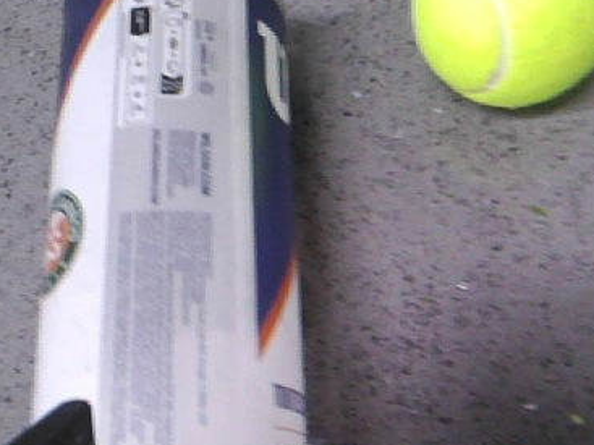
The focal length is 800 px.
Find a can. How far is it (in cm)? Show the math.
Position in the image: (172, 296)
Edges: (42, 299), (296, 284)
Span in the image = √((296 − 42)² + (299 − 284)²) = 254 px
Real span ≈ 6.9 cm
Distance = focal length × real span ÷ span in the image = 800 × 6.9 ÷ 254 = 21.7 cm
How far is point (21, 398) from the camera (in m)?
0.27
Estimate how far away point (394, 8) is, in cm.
31.5
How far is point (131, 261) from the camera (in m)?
0.21
